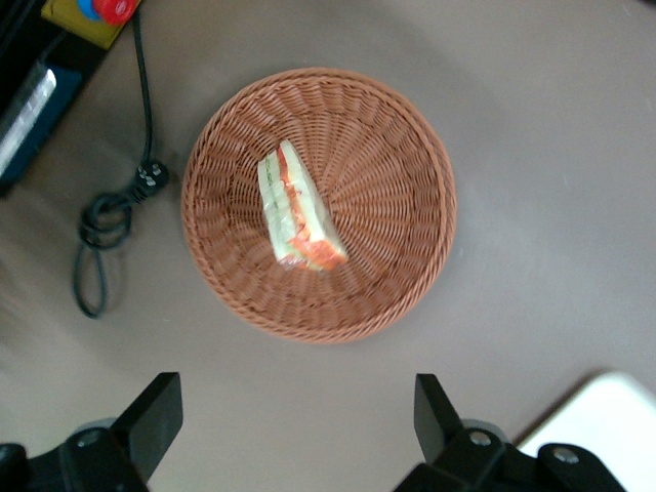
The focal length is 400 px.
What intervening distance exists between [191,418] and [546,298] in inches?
19.06

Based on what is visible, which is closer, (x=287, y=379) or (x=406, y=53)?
(x=406, y=53)

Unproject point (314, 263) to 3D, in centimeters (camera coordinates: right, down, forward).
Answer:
(-1.7, 1.3, 40.1)

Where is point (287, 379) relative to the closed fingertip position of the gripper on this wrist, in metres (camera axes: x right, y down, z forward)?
(-0.044, 0.115, 0.354)

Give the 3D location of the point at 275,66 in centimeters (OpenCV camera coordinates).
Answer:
(-6.3, -20.9, 44.6)

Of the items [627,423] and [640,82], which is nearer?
[640,82]

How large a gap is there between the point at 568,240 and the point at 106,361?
0.604 metres

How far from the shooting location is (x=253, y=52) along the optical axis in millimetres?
445

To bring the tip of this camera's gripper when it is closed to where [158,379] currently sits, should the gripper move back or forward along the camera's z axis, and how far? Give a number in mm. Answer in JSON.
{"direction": "back", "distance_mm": 25}

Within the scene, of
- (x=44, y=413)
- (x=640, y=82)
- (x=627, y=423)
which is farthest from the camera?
(x=44, y=413)

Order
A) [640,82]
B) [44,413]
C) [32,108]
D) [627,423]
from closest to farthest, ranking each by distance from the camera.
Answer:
1. [32,108]
2. [640,82]
3. [627,423]
4. [44,413]

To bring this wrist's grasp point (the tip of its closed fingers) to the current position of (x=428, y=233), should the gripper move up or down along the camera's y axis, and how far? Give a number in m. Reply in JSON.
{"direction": "up", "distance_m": 0.072}

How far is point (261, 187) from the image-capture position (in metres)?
0.418

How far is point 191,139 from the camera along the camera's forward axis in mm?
468

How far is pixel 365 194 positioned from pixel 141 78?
291 millimetres

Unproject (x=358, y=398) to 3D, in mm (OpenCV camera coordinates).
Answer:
(36, 191, 515)

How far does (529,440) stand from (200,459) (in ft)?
1.441

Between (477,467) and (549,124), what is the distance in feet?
1.466

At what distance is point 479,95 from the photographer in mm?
438

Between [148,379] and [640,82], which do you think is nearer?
[640,82]

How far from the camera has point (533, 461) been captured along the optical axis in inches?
3.94

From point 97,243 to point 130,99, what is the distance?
0.179 m

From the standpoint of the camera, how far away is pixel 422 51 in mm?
433

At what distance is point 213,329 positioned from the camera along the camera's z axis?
0.511 m

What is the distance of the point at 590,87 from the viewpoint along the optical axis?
42.8 centimetres

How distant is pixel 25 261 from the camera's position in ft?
1.678

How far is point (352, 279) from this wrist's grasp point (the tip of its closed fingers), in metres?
0.310
